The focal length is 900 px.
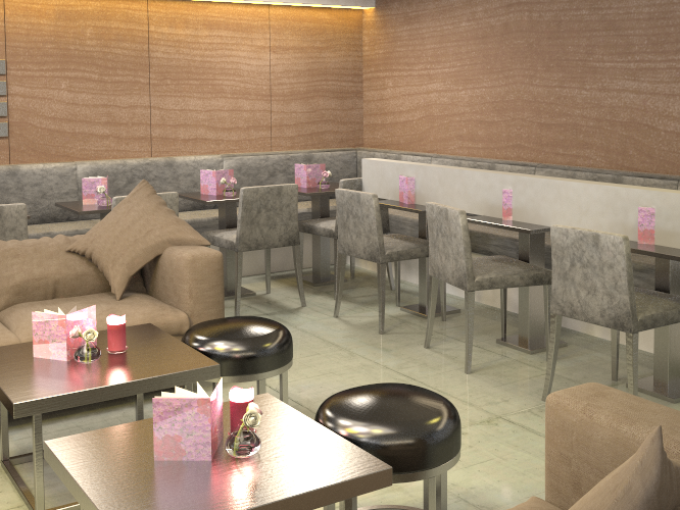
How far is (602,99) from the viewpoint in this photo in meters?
5.21

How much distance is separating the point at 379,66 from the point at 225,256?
222 centimetres

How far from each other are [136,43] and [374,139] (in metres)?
2.06

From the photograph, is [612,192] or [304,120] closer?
[612,192]

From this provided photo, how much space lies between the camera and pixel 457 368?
4.35m

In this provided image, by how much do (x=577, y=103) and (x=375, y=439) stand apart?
3.51m

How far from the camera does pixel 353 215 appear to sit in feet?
16.6

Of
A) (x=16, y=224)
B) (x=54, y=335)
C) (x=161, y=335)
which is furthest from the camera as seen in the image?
(x=16, y=224)

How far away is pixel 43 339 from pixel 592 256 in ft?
6.77

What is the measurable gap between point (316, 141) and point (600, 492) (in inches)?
231

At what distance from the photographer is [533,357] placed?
4494mm

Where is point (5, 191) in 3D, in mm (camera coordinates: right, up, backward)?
(-2135, 413, -5842)

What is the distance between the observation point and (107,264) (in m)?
4.07

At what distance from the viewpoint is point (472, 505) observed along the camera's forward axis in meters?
2.97

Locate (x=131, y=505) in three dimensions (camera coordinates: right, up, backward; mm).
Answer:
(-459, -548, -2086)

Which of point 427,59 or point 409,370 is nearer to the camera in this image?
point 409,370

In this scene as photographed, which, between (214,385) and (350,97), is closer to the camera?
(214,385)

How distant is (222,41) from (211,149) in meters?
0.81

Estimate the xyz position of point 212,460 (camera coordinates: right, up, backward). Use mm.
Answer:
(-313, -504, -2316)

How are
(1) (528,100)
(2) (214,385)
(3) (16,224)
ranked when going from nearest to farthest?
(2) (214,385), (3) (16,224), (1) (528,100)

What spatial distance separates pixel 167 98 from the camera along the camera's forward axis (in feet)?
21.3

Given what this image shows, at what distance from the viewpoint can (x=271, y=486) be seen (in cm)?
216

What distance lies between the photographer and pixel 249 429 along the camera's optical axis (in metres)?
2.34
